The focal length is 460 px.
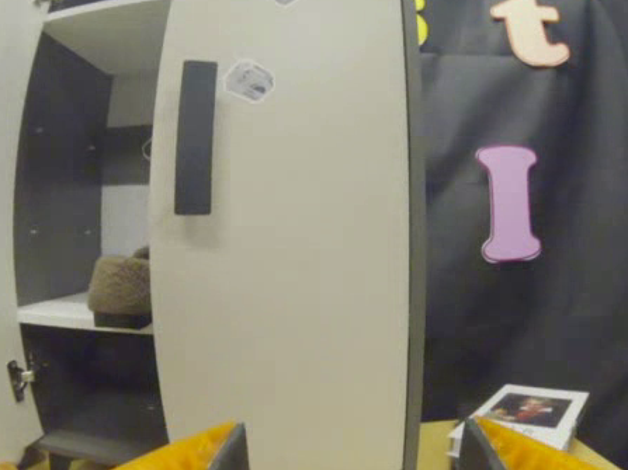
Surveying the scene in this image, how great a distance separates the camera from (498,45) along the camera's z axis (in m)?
1.006

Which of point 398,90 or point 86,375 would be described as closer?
point 398,90

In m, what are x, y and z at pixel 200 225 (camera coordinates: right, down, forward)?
(-0.103, -0.010, 0.396)

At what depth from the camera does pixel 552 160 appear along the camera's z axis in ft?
3.156

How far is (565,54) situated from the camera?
3.191ft

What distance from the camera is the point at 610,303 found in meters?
0.921

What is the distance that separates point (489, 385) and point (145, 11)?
108.2 centimetres

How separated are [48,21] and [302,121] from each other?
1.430ft

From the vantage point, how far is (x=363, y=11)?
1.436ft

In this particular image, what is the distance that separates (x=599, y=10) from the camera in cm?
96.8

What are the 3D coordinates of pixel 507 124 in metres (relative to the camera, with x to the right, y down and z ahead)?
(0.459, -0.306, 0.975)

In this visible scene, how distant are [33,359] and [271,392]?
13.51 inches

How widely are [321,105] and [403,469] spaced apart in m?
0.457

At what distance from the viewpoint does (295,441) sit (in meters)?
0.407

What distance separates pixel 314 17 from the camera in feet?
1.396

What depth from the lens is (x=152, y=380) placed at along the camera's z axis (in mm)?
705

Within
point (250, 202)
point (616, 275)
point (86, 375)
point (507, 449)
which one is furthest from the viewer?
point (616, 275)

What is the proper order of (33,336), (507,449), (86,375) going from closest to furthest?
(507,449) < (33,336) < (86,375)

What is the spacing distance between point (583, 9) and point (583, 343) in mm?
1068

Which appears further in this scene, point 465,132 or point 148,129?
point 465,132

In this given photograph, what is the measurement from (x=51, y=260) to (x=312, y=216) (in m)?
0.415

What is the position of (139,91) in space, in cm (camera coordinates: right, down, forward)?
(-32.0, -29.5, 73.8)
